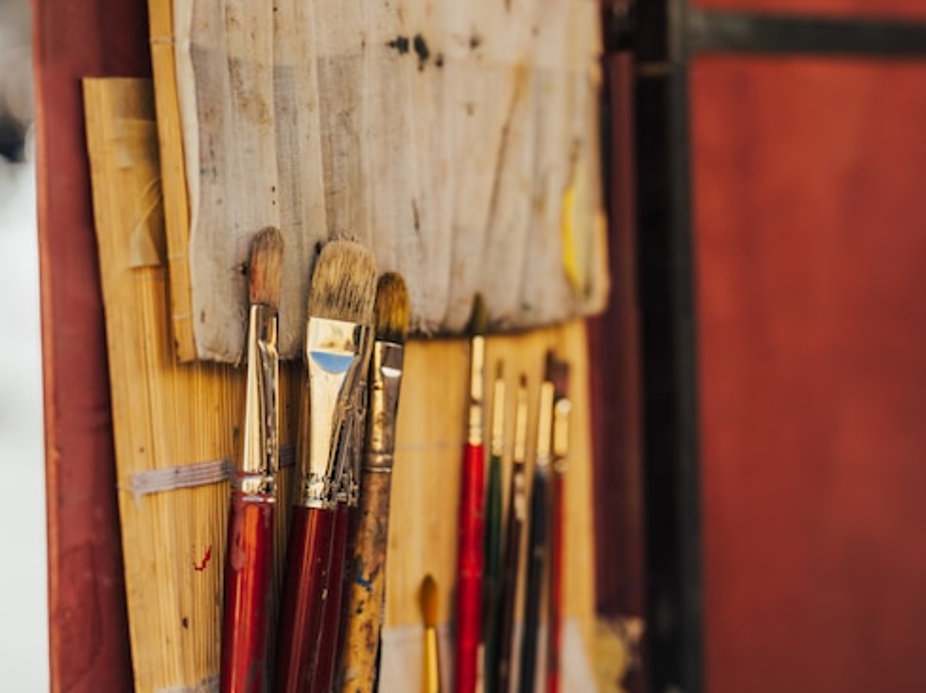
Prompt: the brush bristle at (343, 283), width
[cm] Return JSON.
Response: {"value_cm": 1.7}

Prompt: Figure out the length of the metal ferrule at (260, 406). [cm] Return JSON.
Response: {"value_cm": 5.3}

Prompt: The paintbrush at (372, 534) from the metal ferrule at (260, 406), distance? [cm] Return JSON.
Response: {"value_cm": 5.6}

